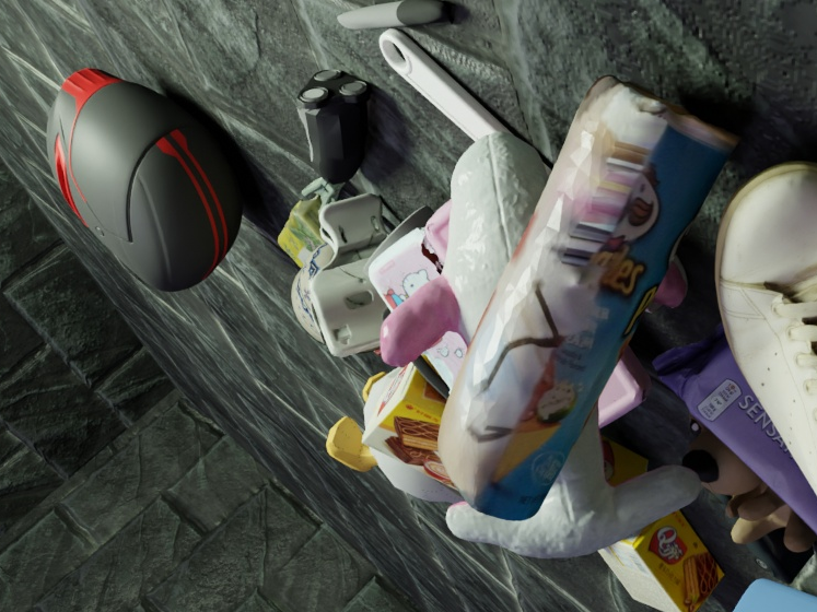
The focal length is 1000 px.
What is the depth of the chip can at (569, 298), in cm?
52.1
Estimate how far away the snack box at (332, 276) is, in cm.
107.3
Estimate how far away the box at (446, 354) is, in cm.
74.4
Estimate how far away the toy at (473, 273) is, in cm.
63.8
